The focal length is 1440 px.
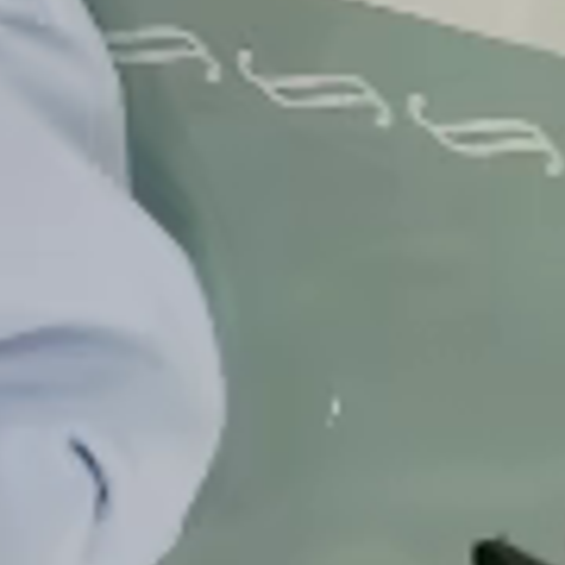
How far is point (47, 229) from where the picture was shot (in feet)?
0.956

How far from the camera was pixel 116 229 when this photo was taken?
291 millimetres

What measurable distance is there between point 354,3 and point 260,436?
0.093m

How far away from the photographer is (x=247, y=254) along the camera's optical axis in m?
0.299

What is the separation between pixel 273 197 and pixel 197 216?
0.053 feet

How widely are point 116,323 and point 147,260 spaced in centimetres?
1.5

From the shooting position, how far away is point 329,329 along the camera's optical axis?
0.303m

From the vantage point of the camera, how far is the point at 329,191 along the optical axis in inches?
11.61

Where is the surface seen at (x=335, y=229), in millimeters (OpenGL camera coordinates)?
(11, 11, -297)

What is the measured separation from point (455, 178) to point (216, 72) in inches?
2.07

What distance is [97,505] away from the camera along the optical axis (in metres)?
0.307

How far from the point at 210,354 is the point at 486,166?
0.223 ft

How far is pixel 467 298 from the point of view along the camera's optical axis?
0.300 metres

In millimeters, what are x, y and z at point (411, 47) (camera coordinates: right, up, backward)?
(25, 46, -287)

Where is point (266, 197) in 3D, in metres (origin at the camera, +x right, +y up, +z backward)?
(-0.003, 0.017, -0.295)

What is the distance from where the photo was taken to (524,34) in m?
0.286

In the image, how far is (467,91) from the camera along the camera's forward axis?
11.37 inches

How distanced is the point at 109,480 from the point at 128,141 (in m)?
0.072
